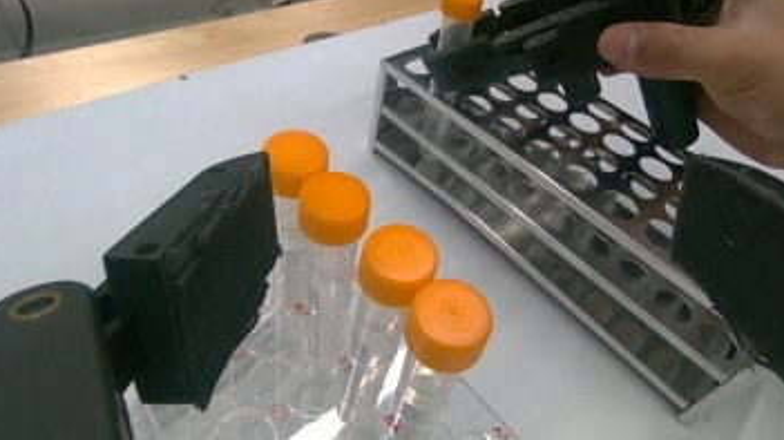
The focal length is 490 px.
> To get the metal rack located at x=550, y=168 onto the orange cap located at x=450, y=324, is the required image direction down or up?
down
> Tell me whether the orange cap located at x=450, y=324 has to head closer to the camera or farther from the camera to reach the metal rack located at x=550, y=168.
farther
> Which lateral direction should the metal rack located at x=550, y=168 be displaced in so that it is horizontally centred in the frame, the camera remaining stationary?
left
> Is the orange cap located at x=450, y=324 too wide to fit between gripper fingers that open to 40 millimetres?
no
